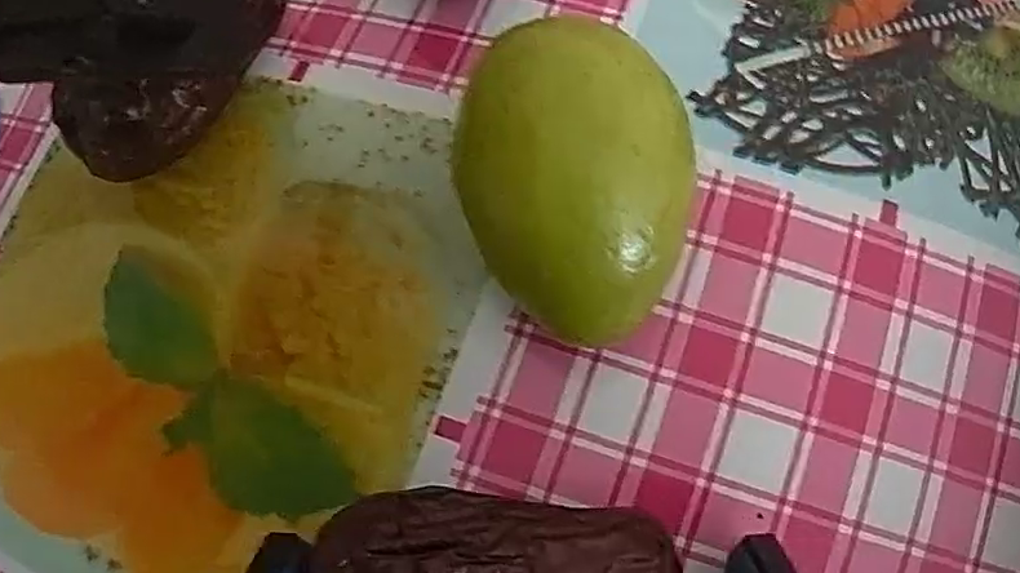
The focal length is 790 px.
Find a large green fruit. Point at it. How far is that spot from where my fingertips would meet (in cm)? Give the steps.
Where the fingertips would meet: at (521, 564), depth ≈ 12.9 cm
Large green fruit: at (571, 142), depth ≈ 11.4 cm
Ahead = object depth - fingertip depth = 11.4 - 12.9 = -1.5 cm
Right of the fingertips ≈ 0.7 cm
Down from the fingertips ≈ -6.6 cm
Straight-line distance = √(ahead² + right² + down²) = √((-1.5)² + 0.7² + (-6.6)²) = 6.8 cm
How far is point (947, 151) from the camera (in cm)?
14.2
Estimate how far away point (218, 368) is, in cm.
14.4
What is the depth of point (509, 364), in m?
0.14
